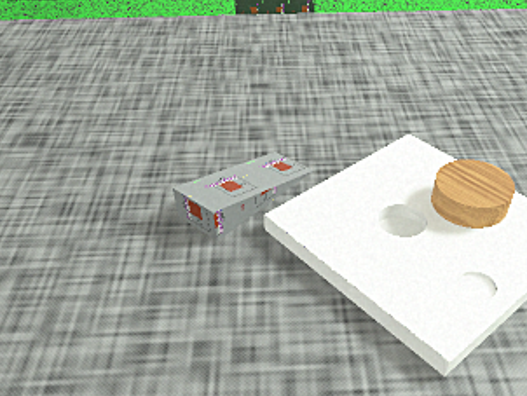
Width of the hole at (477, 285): 0.9 inches
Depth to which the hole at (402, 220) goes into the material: 0.4 inches
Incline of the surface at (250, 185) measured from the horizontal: 15°
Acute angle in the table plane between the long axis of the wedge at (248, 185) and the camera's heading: 45°
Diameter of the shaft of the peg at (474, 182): 2.1 inches
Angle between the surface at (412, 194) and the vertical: 90°
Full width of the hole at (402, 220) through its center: 1.3 inches
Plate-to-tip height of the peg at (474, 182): 0.7 inches
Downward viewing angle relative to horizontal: 39°
